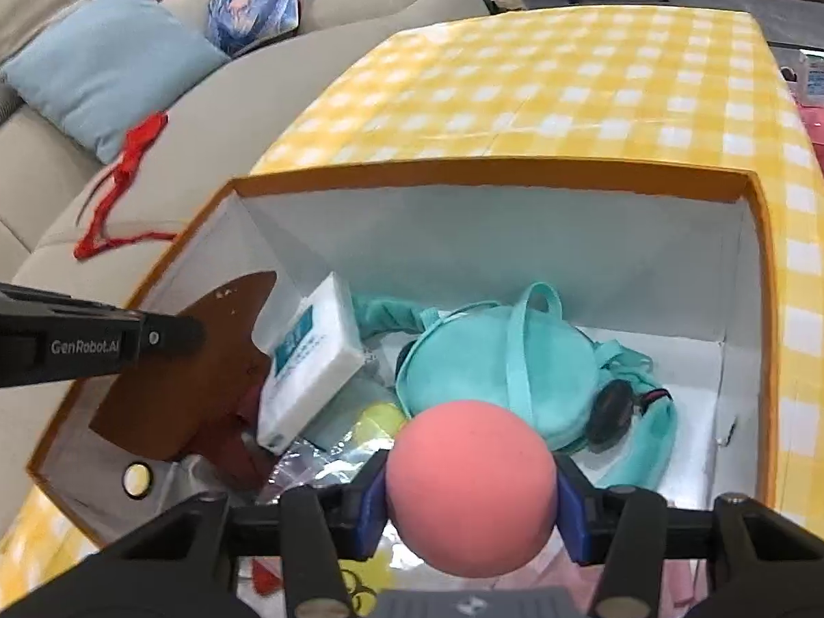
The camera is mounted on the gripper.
How wide should I open the fingers to get around the pink ball? Round it.
=> 4 cm
the depth at the pink ball? Round it.
=> 12 cm
